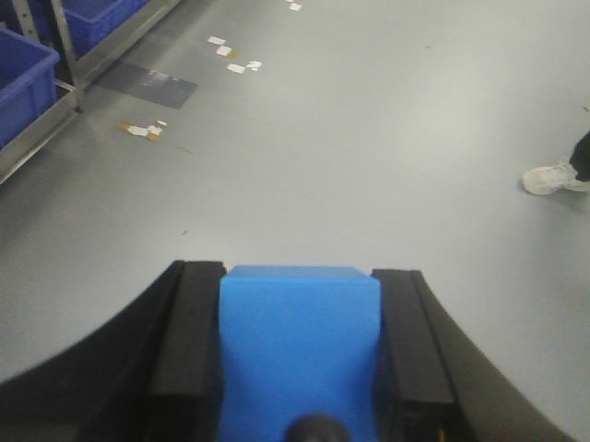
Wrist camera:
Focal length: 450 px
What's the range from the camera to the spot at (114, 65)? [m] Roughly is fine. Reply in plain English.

The image puts the spot at (114, 65) at a depth of 1.7 m.

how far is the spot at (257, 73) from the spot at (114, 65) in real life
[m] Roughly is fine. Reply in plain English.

Going straight from the spot at (114, 65) to the spot at (257, 73) covers 0.5 m.

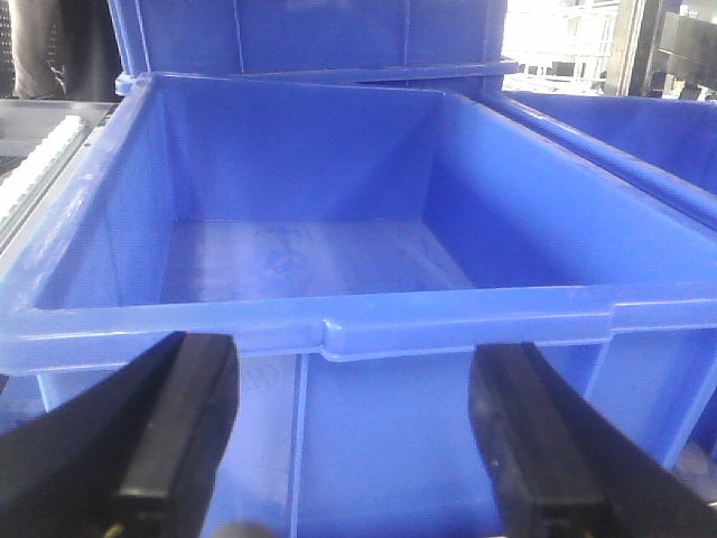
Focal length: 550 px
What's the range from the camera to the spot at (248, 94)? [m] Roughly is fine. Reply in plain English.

The image puts the spot at (248, 94) at a depth of 0.6 m.

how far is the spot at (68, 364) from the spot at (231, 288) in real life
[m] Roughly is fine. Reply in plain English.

Going straight from the spot at (231, 288) to the spot at (68, 364) covers 0.3 m.

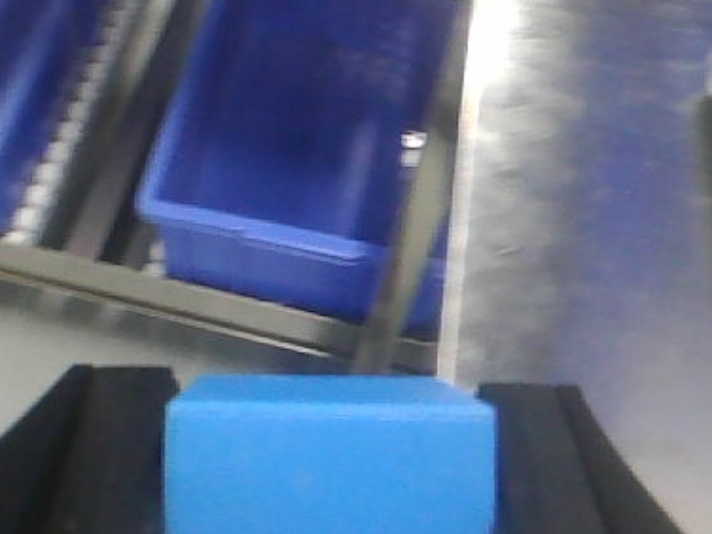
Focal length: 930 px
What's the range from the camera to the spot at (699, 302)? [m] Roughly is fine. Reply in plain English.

The image puts the spot at (699, 302) at a depth of 0.4 m.

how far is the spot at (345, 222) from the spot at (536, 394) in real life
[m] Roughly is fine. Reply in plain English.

Going straight from the spot at (536, 394) to the spot at (345, 222) covers 1.0 m.

